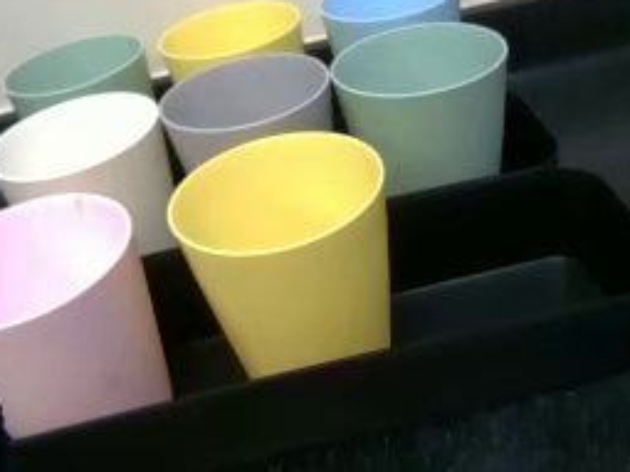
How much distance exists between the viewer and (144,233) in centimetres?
35.3

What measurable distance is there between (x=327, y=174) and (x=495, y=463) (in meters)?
0.116

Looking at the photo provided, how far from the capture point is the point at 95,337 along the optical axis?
254mm

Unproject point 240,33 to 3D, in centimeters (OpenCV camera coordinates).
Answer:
(-4.2, -11.5, 45.4)

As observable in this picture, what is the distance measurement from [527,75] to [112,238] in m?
0.307

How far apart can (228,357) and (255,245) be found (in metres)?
0.065

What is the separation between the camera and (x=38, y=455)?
270 mm

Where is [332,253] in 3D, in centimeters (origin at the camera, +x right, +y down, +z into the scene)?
(0.6, 0.5, 25.1)

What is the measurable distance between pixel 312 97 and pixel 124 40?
167 millimetres

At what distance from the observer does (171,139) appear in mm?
346

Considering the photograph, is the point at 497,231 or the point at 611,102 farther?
the point at 611,102

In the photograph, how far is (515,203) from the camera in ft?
1.080

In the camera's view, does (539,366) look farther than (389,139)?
No

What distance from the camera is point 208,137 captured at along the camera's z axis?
0.328 meters

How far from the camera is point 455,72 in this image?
35.9 cm

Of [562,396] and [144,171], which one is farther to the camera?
[144,171]

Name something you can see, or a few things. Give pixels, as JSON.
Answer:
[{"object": "tray", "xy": [564, 300]}]

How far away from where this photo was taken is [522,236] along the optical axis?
0.337 m
